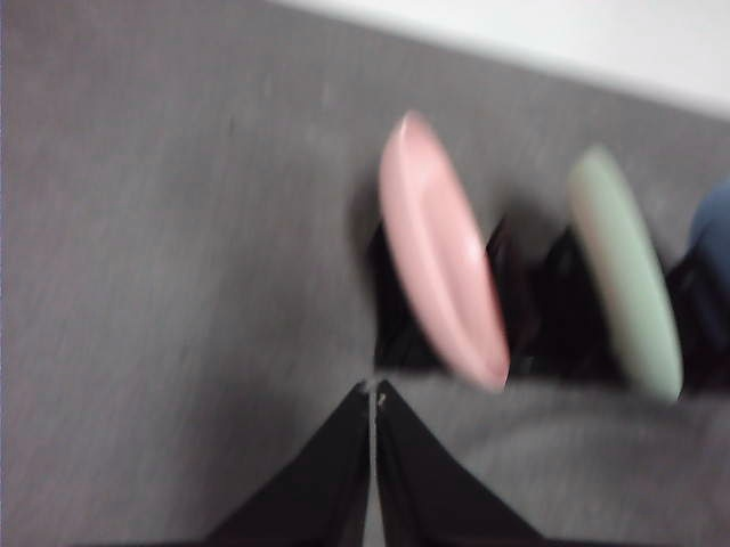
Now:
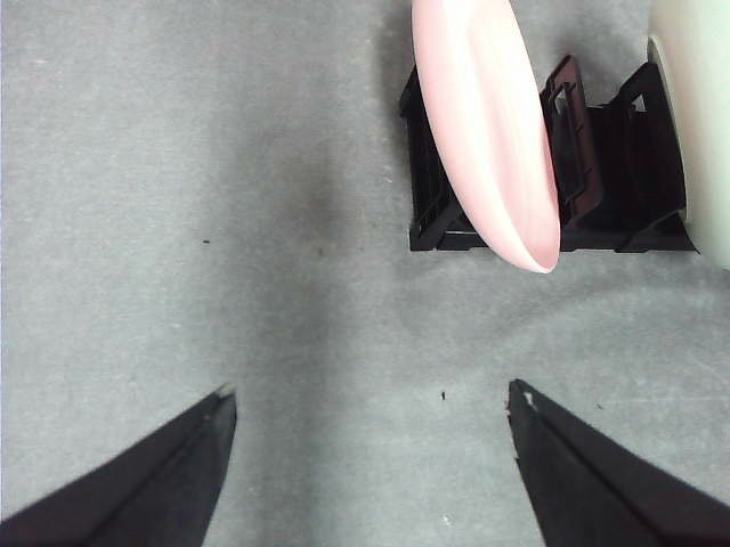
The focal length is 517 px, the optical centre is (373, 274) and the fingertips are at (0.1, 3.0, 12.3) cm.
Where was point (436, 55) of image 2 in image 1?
[399, 215]
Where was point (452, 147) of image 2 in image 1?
[412, 284]
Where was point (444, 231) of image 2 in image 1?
[405, 352]
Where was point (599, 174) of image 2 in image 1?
[535, 309]
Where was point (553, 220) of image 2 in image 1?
[502, 344]
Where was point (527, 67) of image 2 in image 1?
[474, 228]
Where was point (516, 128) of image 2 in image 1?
[466, 273]
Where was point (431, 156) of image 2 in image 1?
[393, 291]
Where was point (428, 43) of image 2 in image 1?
[393, 206]
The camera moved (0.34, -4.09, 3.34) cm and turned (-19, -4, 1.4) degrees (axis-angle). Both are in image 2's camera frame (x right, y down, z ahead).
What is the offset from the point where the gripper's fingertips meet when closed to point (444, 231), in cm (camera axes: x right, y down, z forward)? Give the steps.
Match in image 1: (405, 352)
Lens distortion: small
Corrected for the turn = (405, 352) rotated by (19, 4, -1.4) degrees = (442, 178)
Parallax in y = 178 - 231 = -53 px
Pixels from centre = 178 - 274 = -96 px
Depth = (focal length × move down - pixels from centre × move ahead) / parallax = (517 × (-4.09) - (-96) × 3.34) / (-53) = (-2114.53 - (-320.64)) / (-53) = -1793.89 / (-53) = 33.8 cm
Right of the camera = (x - centre x) × depth / focal length = (444 - 373) × 33.8 / 517 = 4.6 cm
Down from the camera = (y - centre y) × depth / focal length = (231 - 274) × 33.8 / 517 = -2.8 cm
From the fingertips = (right, down, depth) - fingertips = (4.6, -2.8, 33.8) - (0.1, 3.0, 12.3) = (4.5, -5.8, 21.5) cm
Between the fingers? no
